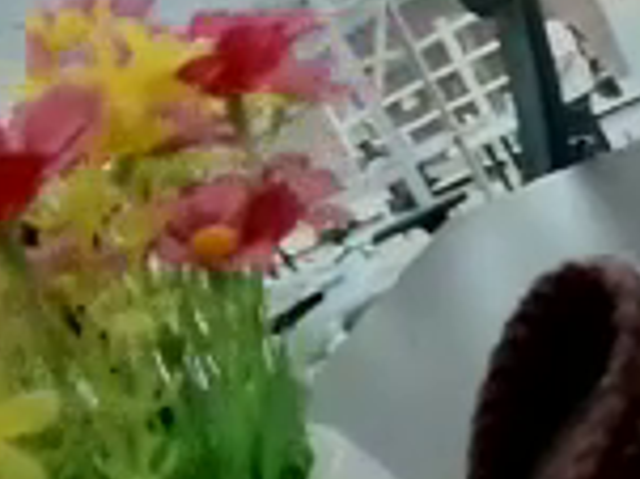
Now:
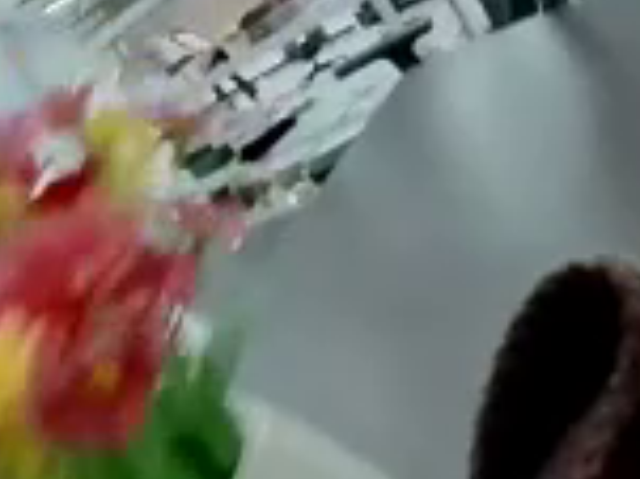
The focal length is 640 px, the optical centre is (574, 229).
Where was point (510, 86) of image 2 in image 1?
[567, 214]
